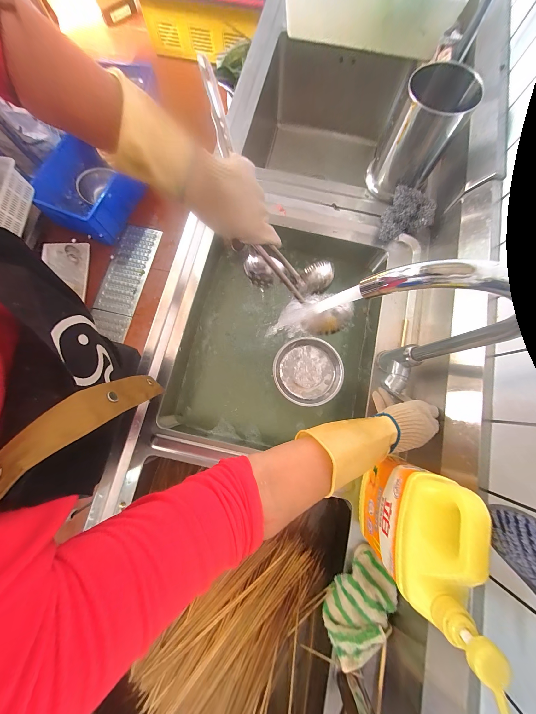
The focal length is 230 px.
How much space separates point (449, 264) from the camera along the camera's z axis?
187mm

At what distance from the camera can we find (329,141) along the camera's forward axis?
89.1cm

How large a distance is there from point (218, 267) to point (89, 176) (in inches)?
58.55

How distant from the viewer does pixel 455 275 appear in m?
0.188

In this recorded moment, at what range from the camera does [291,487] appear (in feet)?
0.827

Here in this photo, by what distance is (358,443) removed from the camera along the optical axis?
29.1 centimetres

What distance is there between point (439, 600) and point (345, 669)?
0.897 ft

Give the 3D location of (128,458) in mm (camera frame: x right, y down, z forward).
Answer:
(-269, 196, 442)

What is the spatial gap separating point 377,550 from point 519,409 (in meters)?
0.277

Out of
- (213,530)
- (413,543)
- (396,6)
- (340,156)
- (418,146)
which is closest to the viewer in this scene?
(213,530)

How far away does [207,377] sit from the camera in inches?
22.22

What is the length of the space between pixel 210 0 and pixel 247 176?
7.243 ft

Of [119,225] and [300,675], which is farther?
[119,225]

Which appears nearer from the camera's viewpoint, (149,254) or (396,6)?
(396,6)

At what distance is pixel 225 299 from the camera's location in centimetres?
60.7

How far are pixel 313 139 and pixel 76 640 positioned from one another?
1.293 m

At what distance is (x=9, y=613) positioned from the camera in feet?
0.370

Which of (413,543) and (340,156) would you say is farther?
(340,156)

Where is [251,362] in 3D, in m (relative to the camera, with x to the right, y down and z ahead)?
(-0.040, 0.014, 0.571)

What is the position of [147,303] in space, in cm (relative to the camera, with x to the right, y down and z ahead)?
(-71.8, -31.9, 137.1)

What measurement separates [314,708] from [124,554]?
2.176 ft

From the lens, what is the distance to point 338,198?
55.2 cm

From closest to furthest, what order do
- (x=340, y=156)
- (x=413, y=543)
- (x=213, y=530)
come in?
(x=213, y=530), (x=413, y=543), (x=340, y=156)
